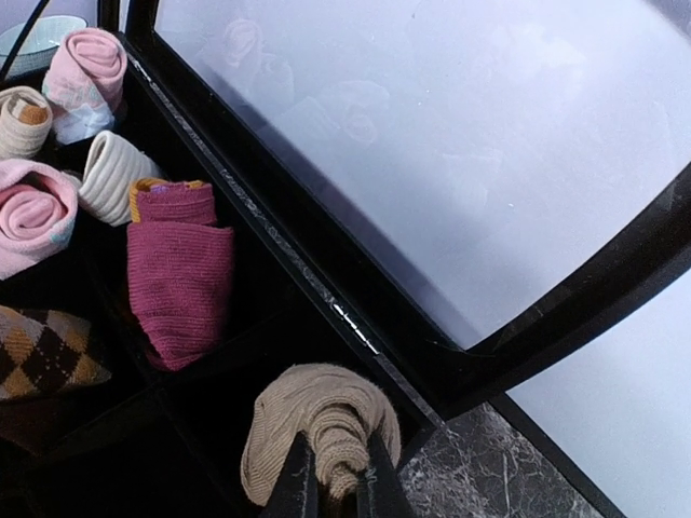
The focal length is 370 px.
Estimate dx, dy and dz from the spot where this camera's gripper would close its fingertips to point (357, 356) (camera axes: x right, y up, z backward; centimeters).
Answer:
(0.9, 1.0, -6.4)

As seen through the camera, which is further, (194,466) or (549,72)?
(194,466)

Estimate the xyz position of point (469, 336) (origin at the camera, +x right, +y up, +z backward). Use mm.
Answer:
(63, -36, -164)

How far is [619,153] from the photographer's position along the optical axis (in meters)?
0.099

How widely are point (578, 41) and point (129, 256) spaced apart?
0.209 m

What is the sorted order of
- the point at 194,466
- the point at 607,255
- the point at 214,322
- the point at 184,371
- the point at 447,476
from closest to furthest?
the point at 607,255 → the point at 194,466 → the point at 184,371 → the point at 214,322 → the point at 447,476

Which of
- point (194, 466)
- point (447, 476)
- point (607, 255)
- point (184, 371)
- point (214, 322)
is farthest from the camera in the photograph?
point (447, 476)

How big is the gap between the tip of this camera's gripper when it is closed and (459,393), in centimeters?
7.1

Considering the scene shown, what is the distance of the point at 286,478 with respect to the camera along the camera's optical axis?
64mm

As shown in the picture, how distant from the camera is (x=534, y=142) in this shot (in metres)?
0.120

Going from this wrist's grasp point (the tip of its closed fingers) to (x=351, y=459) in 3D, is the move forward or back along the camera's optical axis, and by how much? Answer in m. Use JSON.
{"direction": "back", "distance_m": 0.019}

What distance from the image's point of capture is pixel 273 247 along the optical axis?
17.4 cm

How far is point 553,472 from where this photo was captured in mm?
231

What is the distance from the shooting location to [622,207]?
0.102m

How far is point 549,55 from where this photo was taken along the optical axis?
0.101 meters

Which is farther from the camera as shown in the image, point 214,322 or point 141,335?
point 214,322

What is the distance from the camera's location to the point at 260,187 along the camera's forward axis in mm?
184

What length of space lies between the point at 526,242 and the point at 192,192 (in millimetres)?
151

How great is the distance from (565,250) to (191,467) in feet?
0.563

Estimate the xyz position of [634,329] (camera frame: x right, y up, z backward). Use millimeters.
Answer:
(179, -42, -169)

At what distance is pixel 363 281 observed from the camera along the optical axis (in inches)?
6.60

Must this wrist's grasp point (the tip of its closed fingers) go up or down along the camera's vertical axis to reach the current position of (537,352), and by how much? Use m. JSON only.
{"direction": "up", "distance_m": 0.020}

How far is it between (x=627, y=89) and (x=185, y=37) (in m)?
0.261

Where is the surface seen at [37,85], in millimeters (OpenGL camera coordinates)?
(-222, 130, -192)

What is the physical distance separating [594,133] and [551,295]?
6.0 cm

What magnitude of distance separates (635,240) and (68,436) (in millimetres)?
218

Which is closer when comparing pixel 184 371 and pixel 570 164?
pixel 570 164
